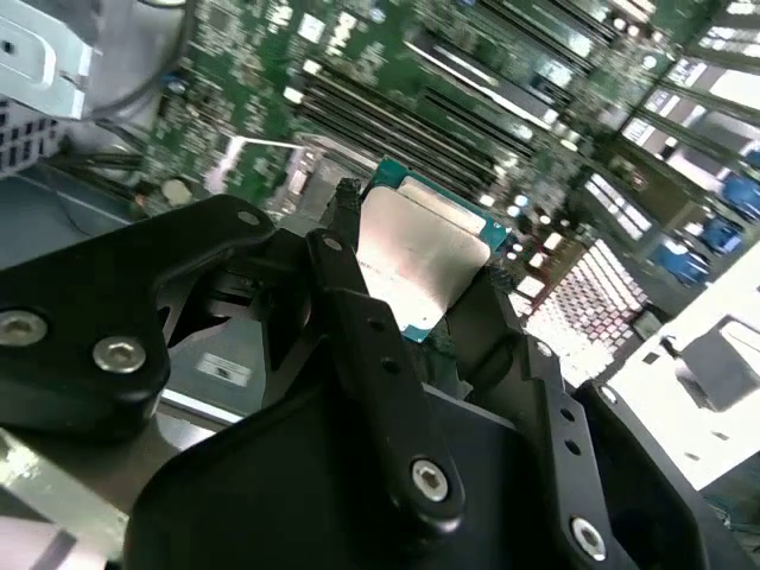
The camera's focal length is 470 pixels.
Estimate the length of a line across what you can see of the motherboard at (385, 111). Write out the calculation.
Actual size ≈ 32.0 cm
Edge pixels: (160, 111), (629, 111)
Size in the image = 629 - 160 = 469 px
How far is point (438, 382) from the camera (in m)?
0.389
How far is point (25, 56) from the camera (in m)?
0.231
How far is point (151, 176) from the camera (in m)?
0.350
